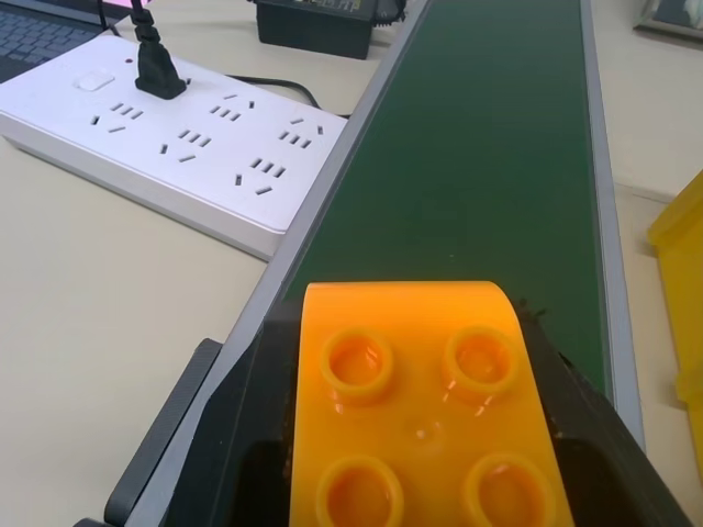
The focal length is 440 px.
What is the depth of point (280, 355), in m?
0.07
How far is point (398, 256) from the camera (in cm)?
12.9
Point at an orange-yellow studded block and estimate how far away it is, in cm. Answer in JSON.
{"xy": [421, 427], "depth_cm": 6.1}
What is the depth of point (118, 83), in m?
0.24
